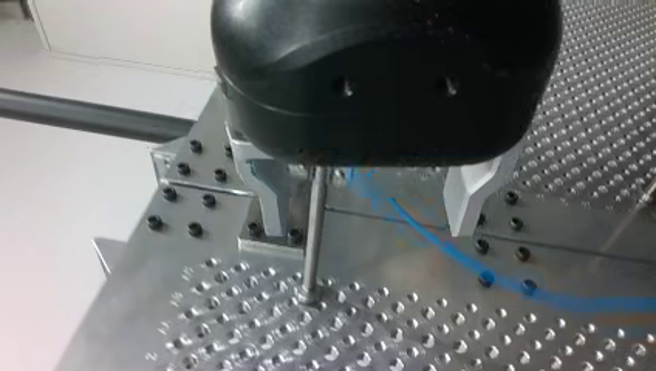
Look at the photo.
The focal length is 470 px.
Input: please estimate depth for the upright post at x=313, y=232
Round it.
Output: Maybe 27 cm.
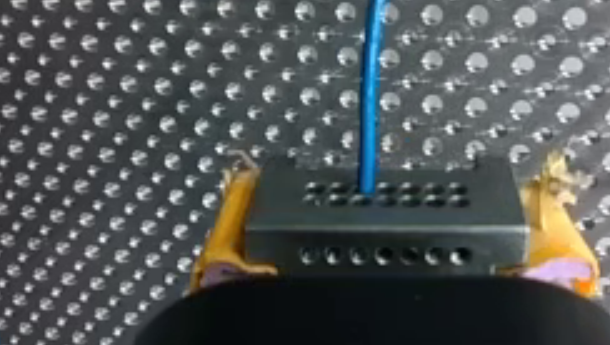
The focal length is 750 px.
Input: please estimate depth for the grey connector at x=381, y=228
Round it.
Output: Maybe 11 cm.
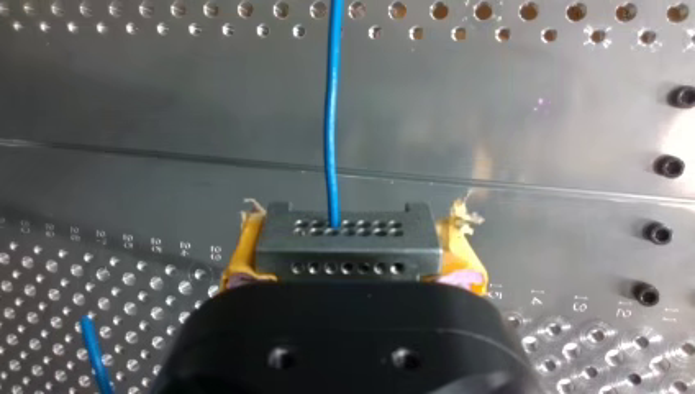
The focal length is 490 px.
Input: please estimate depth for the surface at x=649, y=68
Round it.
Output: Maybe 22 cm.
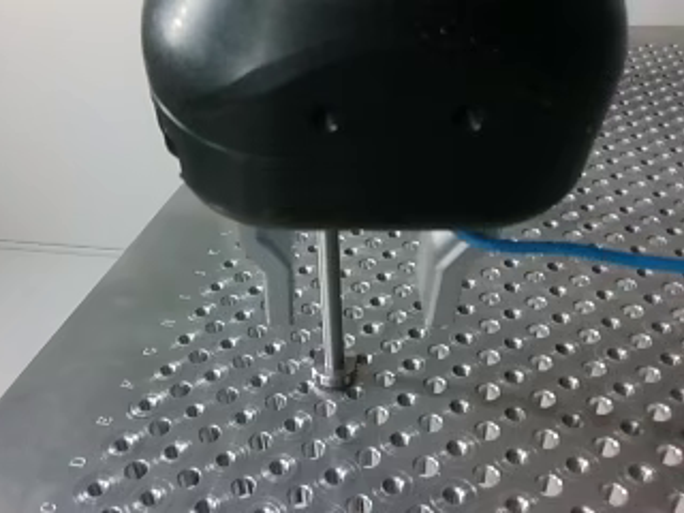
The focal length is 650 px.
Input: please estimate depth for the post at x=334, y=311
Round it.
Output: Maybe 24 cm.
